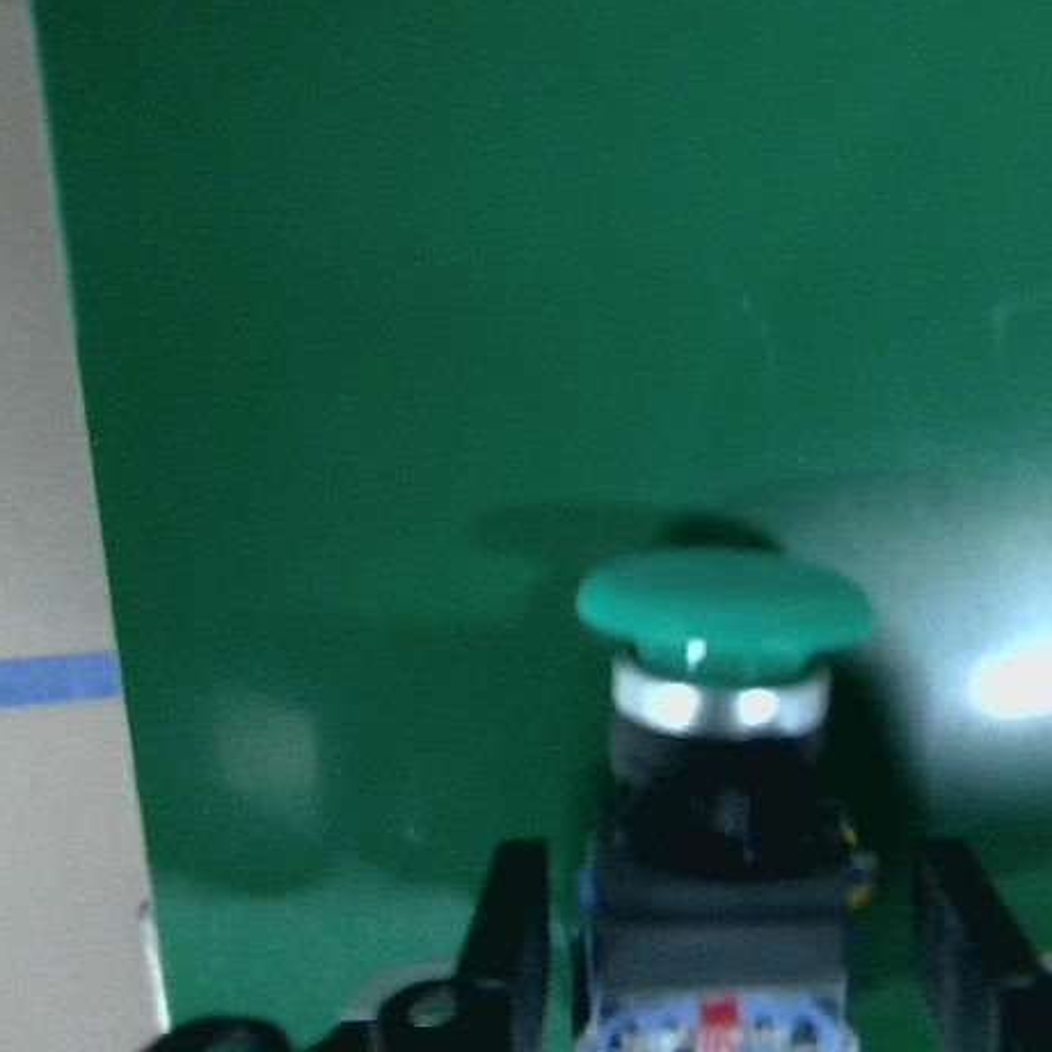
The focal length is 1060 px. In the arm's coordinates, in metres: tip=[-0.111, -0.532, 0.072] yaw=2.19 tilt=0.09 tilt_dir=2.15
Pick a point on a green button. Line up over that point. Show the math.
Green button: at (710, 616)
Going straight down, the gripper lands at: (739, 887)
Error right in the picture ~ -0.007 m
Error up in the picture ~ 0.045 m
Picture right, in the arm's axes = (cos(yaw), sin(yaw)) = (cos(2.19), sin(2.19)) = (-0.580, 0.814)
Picture up, in the arm's axes = (-sin(yaw), cos(yaw)) = (-0.814, -0.580)
Move = error right * picture right + error up * picture up = -0.007 * (-0.580, 0.814) + 0.045 * (-0.814, -0.580) = (-0.033, -0.032) m
Goal = tip + move = (-0.111, -0.532) + (-0.033, -0.032) = (-0.144, -0.564) m
Distance to move = sqrt((-0.033)**2 + (-0.032)**2) = 0.046 m
Lined up before the move (within 0.02 m)? 0.046 >= 0.02, so no
